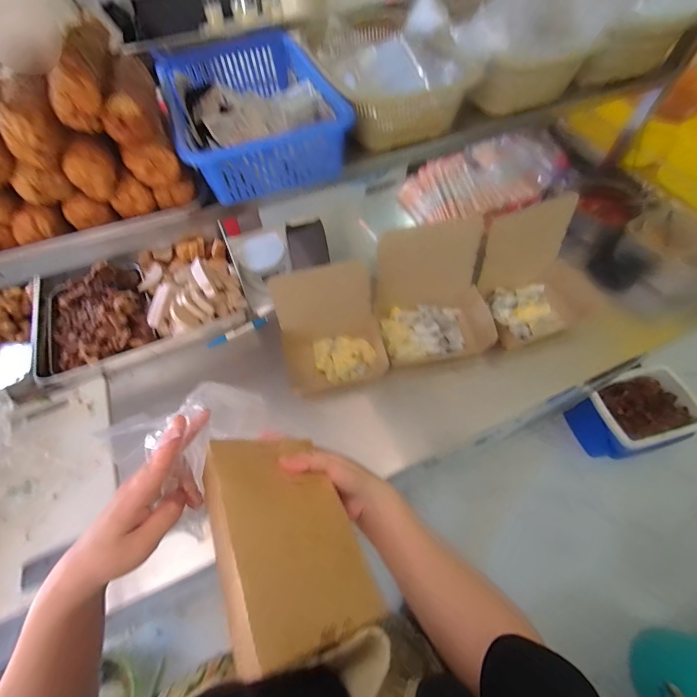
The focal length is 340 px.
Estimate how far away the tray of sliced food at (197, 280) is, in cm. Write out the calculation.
Opposite edges: (146, 315), (242, 284)
Real size parallel to the image plane ≈ 22.2 cm
Size in the image = √((242 − 146)² + (315 − 284)²) = 101 px
Distance from the camera = focal length × real size / size in the image = 340 × 22.2 / 101 = 74.7 cm
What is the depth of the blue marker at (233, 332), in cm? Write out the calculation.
Opposite edges: (207, 345), (267, 319)
Real size parallel to the image plane ≈ 14.3 cm
Size in the image = √((267 − 207)² + (345 − 319)²) = 65 px
Distance from the camera = focal length × real size / size in the image = 340 × 14.3 / 65 = 74.8 cm
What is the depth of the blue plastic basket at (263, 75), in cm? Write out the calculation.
Opposite edges: (174, 146), (351, 104)
Real size parallel to the image plane ≈ 28.7 cm
Size in the image = √((351 − 174)² + (146 − 104)²) = 182 px
Distance from the camera = focal length × real size / size in the image = 340 × 28.7 / 182 = 53.6 cm
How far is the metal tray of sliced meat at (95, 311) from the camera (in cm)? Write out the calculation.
Opposite edges: (35, 331), (148, 300)
Real size parallel to the image plane ≈ 24.0 cm
Size in the image = √((148 − 35)² + (331 − 300)²) = 117 px
Distance from the camera = focal length × real size / size in the image = 340 × 24.0 / 117 = 69.7 cm
